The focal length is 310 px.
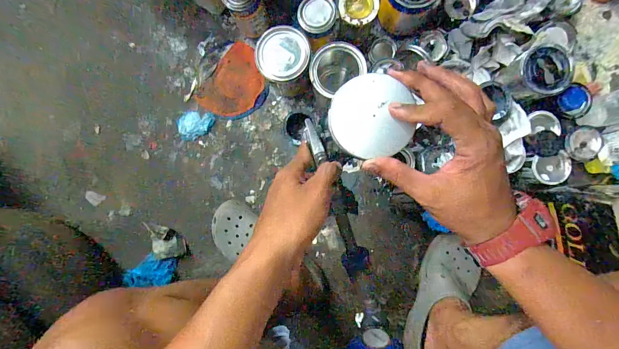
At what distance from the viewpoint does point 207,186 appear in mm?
721

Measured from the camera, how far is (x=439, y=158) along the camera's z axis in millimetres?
271

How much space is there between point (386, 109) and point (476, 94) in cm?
8.4

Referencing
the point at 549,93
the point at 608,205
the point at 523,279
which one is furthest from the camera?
the point at 549,93

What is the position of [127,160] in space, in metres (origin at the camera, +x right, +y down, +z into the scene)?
(-0.420, -0.032, 0.722)

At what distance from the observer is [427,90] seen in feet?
0.90

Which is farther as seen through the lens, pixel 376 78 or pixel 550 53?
pixel 550 53

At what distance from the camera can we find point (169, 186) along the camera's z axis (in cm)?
72.9

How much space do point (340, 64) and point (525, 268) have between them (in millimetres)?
515

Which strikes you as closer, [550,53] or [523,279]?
[523,279]

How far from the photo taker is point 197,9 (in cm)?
70.8

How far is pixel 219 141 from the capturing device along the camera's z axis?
723mm

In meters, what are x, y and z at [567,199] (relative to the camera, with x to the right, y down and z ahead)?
(0.439, 0.042, 0.533)

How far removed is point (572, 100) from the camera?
0.60m

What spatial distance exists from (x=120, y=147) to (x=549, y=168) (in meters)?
0.92

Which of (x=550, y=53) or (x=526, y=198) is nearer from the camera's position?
(x=526, y=198)

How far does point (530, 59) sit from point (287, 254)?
606 millimetres

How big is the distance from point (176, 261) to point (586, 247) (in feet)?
2.57

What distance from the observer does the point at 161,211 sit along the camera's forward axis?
723mm

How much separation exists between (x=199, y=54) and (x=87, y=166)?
1.186 feet

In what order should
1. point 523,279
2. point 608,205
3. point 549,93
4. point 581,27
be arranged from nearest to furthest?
point 523,279, point 608,205, point 549,93, point 581,27

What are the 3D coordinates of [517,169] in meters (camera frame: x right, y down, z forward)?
(0.415, -0.009, 0.624)

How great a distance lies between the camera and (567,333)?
0.25 meters
